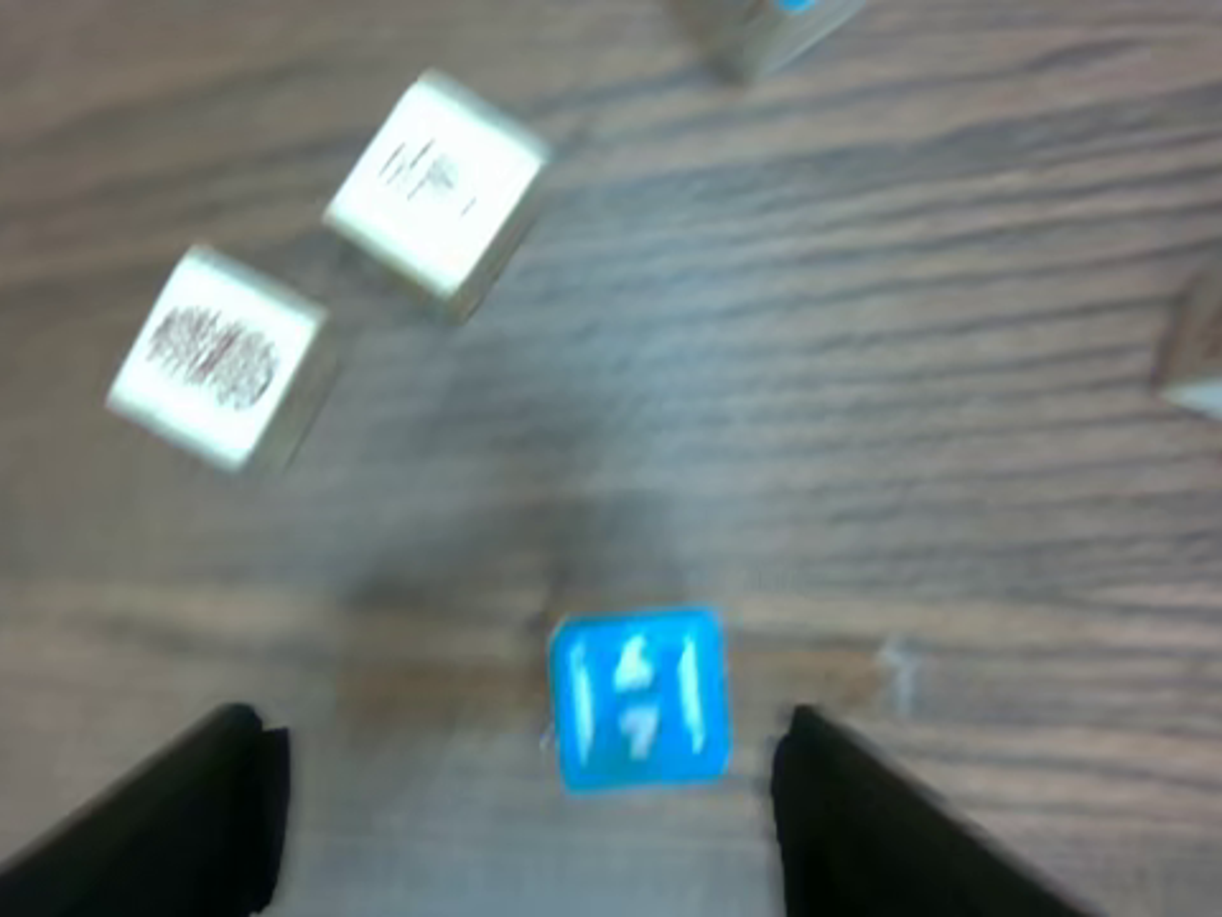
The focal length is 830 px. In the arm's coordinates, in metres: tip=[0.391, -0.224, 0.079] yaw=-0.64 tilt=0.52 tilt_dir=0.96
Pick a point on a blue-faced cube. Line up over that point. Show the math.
Blue-faced cube: pixel (637, 663)
Spot straight below the gripper: (503, 643)
Error right in the picture ≈ 0.025 m
Error up in the picture ≈ 0.002 m
Picture right, in the arm's axes = (cos(yaw), sin(yaw)) = (cos(-0.64), sin(-0.64)) = (0.802, -0.597)
Picture up, in the arm's axes = (-sin(yaw), cos(yaw)) = (0.597, 0.802)
Move = error right × picture right + error up × picture up = 0.025 × (0.802, -0.597) + 0.002 × (0.597, 0.802) = (0.021, -0.013) m
New position = tip + move = (0.391, -0.224) + (0.021, -0.013) = (0.412, -0.237) m
Distance to move = √(0.021² + (-0.013)²) = 0.025 m
Lined up already (within 0.02 m)? 0.025 ≥ 0.02, so no
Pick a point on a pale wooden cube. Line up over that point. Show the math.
Pale wooden cube: pixel (225, 378)
Spot straight below the gripper: (503, 643)
Error right in the picture ≈ -0.052 m
Error up in the picture ≈ 0.053 m
Picture right, in the arm's axes = (cos(yaw), sin(yaw)) = (cos(-0.64), sin(-0.64)) = (0.802, -0.597)
Picture up, in the arm's axes = (-sin(yaw), cos(yaw)) = (0.597, 0.802)
Move = error right × picture right + error up × picture up = -0.052 × (0.802, -0.597) + 0.053 × (0.597, 0.802) = (-0.010, 0.074) m
New position = tip + move = (0.391, -0.224) + (-0.010, 0.074) = (0.381, -0.150) m
Distance to move = √((-0.010)² + 0.074²) = 0.075 m
Lined up already (within 0.02 m)? 0.075 ≥ 0.02, so no
